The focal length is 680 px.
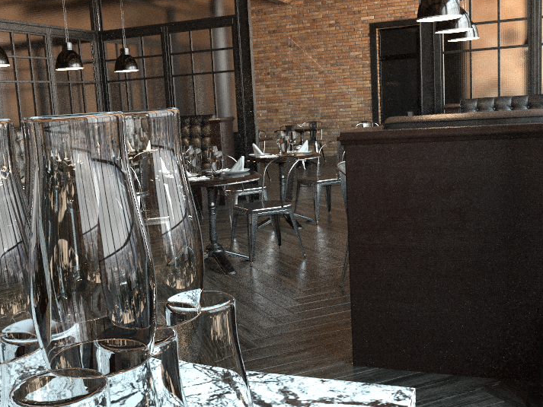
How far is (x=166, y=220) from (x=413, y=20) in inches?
582

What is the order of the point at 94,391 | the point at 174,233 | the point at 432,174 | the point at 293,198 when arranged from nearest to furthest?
1. the point at 94,391
2. the point at 174,233
3. the point at 432,174
4. the point at 293,198

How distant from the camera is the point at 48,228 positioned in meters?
0.51

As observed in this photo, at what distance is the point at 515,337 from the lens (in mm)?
3094

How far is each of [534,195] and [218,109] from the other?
264 inches

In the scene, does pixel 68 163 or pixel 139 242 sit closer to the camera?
pixel 68 163

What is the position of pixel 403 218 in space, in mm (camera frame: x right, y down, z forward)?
(608, 71, 3173)

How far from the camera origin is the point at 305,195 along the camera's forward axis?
940 centimetres

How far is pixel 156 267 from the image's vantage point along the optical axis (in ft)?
2.05

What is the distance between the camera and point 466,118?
317 centimetres

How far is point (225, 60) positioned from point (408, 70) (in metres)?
7.06

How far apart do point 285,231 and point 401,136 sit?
3.89m

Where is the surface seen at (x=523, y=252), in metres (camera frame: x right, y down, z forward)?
(1.10, 0.22, 3.02)

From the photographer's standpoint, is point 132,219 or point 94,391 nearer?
point 94,391

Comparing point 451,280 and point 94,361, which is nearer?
point 94,361

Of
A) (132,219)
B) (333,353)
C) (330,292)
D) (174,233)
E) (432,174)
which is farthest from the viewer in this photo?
(330,292)

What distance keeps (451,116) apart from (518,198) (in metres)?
0.51

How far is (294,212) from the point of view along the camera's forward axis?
7.57 metres

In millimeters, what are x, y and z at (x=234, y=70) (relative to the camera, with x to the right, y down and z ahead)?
(-496, -1799, 9116)

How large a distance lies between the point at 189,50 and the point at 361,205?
663 centimetres

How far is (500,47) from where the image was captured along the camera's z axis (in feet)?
26.4

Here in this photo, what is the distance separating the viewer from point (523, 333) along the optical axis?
3.08 metres

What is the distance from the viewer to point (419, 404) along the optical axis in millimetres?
2923
